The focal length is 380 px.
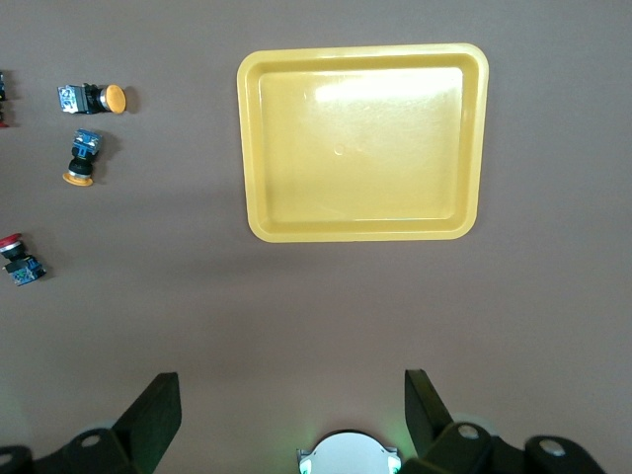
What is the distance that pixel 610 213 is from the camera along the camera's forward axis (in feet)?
1.853

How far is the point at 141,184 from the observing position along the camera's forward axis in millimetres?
583

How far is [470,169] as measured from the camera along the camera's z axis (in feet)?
1.741

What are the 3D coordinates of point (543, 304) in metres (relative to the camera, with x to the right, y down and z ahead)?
(0.362, 0.106, 0.610)

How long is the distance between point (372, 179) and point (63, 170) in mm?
473

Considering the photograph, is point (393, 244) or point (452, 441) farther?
point (393, 244)

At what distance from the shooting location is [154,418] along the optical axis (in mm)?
125

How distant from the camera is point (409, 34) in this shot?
510mm

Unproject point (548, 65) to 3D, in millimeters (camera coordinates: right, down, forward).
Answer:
(312, -235, 513)

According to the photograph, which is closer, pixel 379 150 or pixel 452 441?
pixel 452 441

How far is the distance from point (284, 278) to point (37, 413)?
55.2cm

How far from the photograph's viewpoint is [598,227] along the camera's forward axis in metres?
0.571

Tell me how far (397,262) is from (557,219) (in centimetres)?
24.7

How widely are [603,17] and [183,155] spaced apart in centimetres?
60.1

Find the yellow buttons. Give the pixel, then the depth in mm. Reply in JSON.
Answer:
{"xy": [81, 158], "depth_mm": 544}

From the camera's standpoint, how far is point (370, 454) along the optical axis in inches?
26.50

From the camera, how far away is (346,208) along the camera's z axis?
0.582m

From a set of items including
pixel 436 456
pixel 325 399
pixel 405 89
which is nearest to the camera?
pixel 436 456

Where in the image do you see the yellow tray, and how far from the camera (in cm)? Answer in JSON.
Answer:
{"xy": [363, 143], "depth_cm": 55.4}
